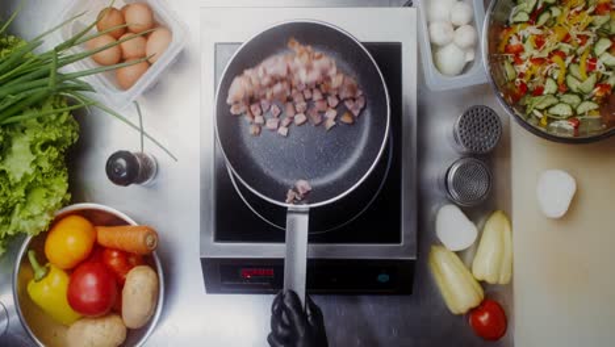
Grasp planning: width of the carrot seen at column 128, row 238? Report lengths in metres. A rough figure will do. 0.04 m wide.
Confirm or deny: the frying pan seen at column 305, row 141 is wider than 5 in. Yes.
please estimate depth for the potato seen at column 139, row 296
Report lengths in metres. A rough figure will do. The depth is 1.36 m.
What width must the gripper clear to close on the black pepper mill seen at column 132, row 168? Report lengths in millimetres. Just about 49 mm.
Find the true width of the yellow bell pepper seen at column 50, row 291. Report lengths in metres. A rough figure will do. 0.07 m, roughly.
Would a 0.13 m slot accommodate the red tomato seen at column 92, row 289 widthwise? Yes.
